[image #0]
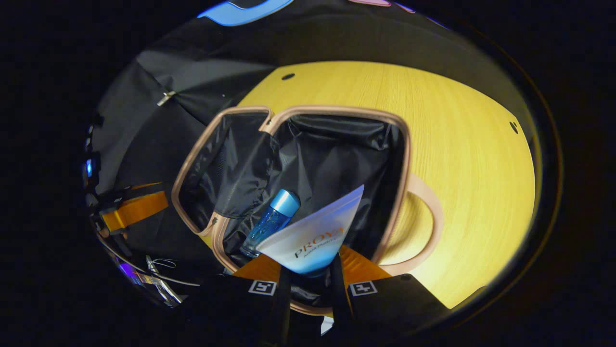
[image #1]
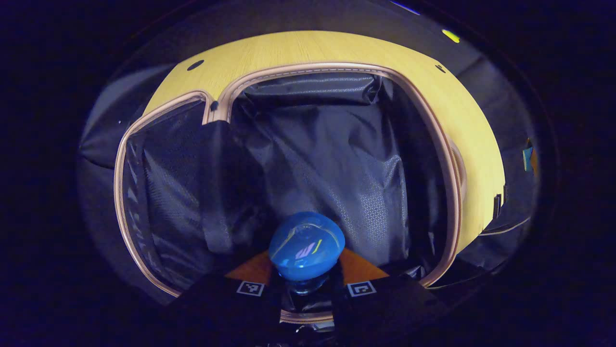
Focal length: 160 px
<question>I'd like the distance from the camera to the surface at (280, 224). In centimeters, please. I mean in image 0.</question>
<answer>22.8 cm.</answer>
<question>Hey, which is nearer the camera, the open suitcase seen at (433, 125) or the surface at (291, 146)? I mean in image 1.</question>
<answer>The open suitcase seen at (433, 125).</answer>
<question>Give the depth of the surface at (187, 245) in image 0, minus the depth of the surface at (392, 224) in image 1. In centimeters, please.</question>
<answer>41.9 cm.</answer>
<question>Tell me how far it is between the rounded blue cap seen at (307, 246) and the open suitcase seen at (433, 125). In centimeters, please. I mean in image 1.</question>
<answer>16.9 cm.</answer>
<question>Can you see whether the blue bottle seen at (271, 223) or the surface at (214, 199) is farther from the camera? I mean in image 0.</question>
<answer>The surface at (214, 199).</answer>
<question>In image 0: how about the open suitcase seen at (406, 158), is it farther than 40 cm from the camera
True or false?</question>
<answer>False.</answer>
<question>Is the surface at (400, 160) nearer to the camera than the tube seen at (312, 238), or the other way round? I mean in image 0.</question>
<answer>The tube seen at (312, 238).</answer>
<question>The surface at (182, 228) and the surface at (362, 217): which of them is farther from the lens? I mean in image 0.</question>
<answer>The surface at (182, 228).</answer>
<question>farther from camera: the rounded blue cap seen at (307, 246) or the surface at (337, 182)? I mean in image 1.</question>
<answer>The surface at (337, 182).</answer>
